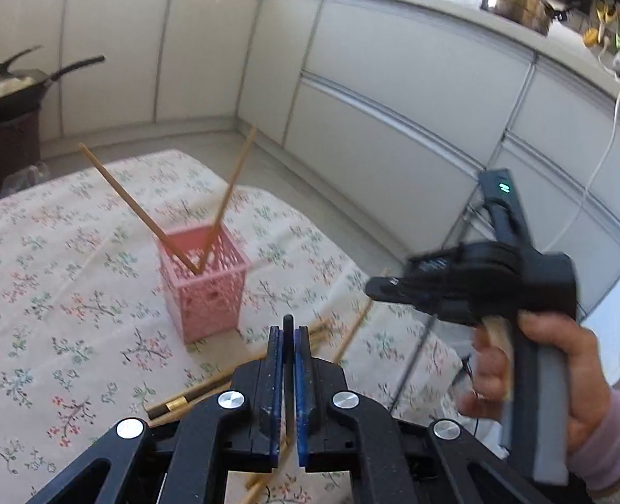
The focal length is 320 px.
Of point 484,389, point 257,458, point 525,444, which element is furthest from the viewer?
point 484,389

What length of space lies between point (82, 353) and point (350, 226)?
93.1cm

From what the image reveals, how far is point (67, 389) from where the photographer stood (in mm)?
231

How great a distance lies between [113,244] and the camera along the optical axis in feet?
1.269

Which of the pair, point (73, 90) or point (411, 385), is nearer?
point (411, 385)

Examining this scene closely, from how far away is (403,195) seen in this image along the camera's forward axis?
2.941ft

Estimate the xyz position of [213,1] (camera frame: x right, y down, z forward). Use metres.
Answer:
(-0.363, -0.993, 0.952)

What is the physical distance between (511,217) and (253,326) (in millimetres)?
292

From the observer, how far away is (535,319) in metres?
0.154

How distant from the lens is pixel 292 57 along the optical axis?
105.1cm

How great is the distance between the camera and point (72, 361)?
0.837 feet

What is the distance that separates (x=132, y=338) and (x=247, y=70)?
1.329 metres

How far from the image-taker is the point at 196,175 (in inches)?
22.55

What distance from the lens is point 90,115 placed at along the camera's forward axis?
95.4 cm

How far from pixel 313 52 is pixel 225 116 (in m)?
0.593

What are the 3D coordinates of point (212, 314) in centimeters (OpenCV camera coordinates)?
(-9.9, 6.3, 31.4)

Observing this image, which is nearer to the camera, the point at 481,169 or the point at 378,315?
the point at 378,315

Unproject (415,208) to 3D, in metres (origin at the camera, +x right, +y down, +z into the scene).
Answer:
(0.300, -0.122, 0.878)

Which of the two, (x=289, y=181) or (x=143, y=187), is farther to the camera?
(x=289, y=181)

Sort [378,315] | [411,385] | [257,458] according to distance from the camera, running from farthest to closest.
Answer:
[378,315]
[411,385]
[257,458]

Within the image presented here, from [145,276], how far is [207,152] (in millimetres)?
1001

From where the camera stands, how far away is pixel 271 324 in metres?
0.377

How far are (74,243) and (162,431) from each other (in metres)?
0.420
